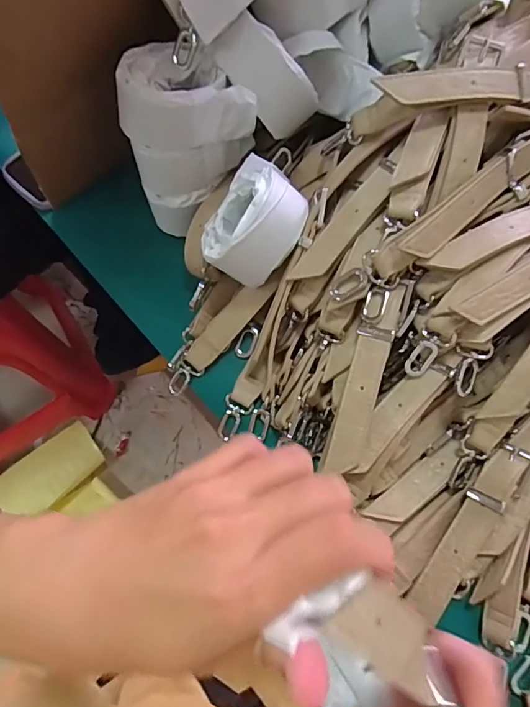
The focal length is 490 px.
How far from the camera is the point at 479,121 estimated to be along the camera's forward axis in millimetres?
362

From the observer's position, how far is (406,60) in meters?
0.427

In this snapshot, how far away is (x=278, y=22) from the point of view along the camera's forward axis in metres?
0.407

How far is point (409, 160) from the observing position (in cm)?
35.6

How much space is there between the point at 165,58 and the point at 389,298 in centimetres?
26.3

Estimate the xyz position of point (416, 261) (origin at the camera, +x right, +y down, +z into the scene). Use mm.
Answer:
(111, -67, 356)

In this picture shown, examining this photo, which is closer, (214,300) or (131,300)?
(214,300)

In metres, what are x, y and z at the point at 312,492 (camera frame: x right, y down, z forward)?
(0.017, 0.049, 0.170)

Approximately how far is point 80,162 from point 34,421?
72.2cm

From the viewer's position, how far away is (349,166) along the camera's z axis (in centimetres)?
39.8

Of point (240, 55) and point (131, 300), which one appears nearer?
point (240, 55)

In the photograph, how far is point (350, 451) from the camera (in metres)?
0.350

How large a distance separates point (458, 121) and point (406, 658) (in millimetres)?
349

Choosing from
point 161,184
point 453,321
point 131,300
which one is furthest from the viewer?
point 131,300

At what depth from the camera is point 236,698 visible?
37.2cm

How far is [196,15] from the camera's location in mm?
360

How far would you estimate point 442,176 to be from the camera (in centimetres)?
35.9

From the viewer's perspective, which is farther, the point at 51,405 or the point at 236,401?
the point at 51,405

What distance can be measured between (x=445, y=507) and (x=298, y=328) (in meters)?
0.182

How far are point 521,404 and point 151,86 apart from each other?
368 millimetres

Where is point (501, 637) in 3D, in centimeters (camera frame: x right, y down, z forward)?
(16.5, 19.8, 33.8)

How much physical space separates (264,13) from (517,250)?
28.3cm

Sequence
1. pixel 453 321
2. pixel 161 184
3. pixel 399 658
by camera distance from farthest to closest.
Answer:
1. pixel 161 184
2. pixel 453 321
3. pixel 399 658
